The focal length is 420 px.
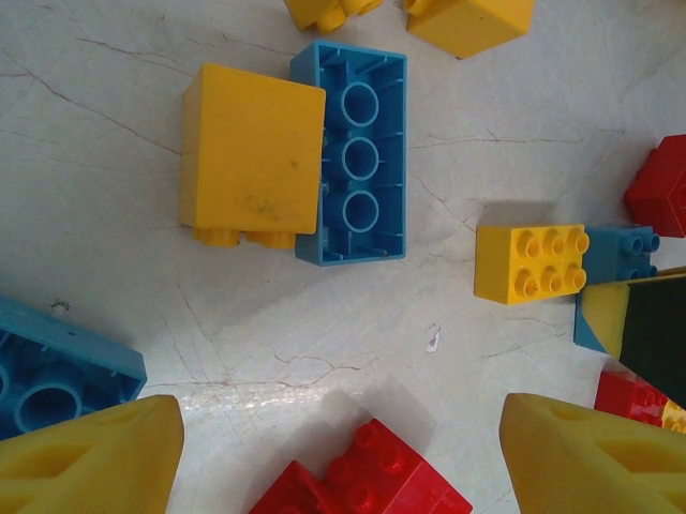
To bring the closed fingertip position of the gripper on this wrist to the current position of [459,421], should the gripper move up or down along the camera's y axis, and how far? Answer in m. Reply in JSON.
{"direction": "down", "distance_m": 0.040}

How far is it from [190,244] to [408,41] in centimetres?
10.9

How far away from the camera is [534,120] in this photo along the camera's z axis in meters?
0.19

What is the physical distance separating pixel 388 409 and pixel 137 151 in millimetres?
133

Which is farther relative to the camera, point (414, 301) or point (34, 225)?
point (414, 301)

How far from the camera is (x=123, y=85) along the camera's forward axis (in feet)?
0.38

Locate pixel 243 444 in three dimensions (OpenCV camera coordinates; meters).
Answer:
(-0.032, 0.065, 0.146)

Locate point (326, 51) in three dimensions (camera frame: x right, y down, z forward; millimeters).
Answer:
(-3, -59, 120)

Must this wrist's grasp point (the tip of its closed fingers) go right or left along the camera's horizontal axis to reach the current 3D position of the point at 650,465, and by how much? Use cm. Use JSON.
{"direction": "right", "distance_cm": 5.1}

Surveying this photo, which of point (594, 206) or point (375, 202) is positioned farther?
point (594, 206)

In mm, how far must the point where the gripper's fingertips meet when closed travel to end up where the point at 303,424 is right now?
70

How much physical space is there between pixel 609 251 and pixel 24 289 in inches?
9.28

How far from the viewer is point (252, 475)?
149 millimetres

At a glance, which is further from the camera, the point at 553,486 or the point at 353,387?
the point at 353,387

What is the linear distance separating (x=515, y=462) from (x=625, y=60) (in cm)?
22.7

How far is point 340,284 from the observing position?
155 millimetres

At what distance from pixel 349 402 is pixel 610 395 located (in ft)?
0.56

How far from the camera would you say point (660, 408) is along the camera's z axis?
0.24 m

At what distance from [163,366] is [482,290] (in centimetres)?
13.0

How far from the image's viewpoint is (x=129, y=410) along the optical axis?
8.1 centimetres

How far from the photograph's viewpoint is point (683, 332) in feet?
0.54

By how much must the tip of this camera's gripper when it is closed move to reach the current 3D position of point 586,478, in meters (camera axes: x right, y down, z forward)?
(0.037, -0.002, -0.030)

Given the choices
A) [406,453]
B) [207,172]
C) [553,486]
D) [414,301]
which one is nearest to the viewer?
[553,486]

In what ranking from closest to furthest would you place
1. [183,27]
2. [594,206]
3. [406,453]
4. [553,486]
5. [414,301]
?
1. [553,486]
2. [183,27]
3. [406,453]
4. [414,301]
5. [594,206]

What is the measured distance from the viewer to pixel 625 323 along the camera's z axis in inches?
7.22

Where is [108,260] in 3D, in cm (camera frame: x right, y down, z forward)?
(-6.5, 0.1, 11.9)

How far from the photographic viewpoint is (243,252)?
13.7cm
